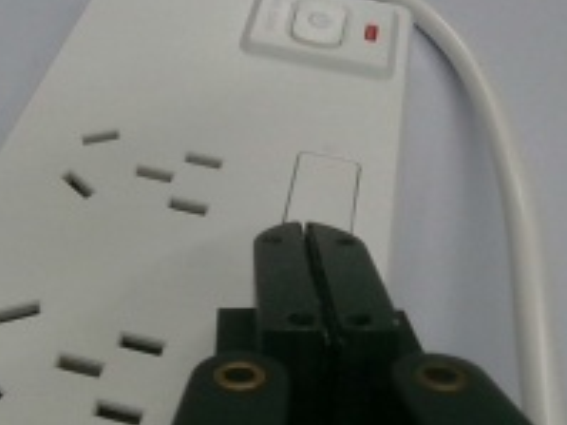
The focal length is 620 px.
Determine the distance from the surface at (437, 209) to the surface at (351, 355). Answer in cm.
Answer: Just about 9.9 cm.
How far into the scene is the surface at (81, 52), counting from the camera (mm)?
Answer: Roughly 150 mm.
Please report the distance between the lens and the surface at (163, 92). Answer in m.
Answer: Around 0.145 m.
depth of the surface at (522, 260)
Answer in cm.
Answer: About 14.5 cm from the camera.
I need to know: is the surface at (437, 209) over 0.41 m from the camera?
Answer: no
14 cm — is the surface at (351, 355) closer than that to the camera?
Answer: yes
